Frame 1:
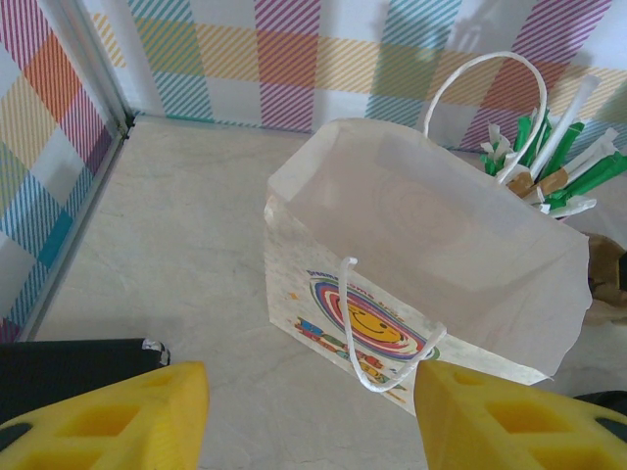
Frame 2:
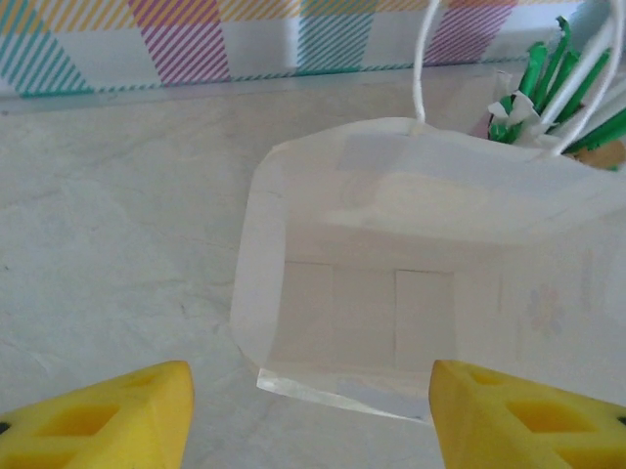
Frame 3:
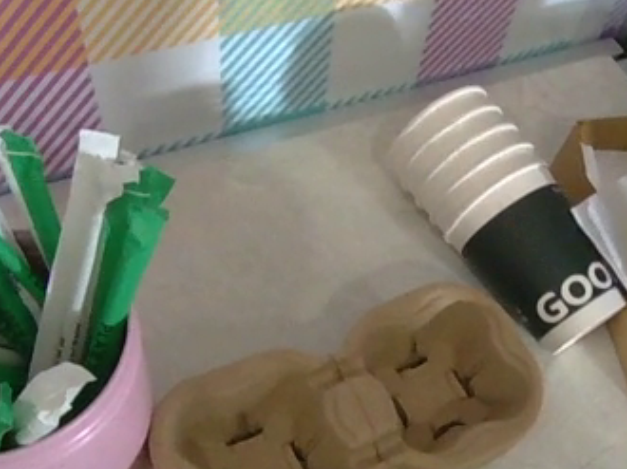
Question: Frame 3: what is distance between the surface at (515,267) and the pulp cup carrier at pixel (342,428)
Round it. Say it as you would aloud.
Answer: Six inches

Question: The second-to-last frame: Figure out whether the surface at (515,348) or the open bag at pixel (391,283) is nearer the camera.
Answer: The surface at (515,348)

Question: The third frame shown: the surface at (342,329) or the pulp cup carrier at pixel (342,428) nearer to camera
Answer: The pulp cup carrier at pixel (342,428)

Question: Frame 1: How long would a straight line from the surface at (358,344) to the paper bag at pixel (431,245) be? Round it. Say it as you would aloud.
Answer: Five inches

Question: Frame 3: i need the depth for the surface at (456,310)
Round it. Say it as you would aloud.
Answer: Seventeen inches

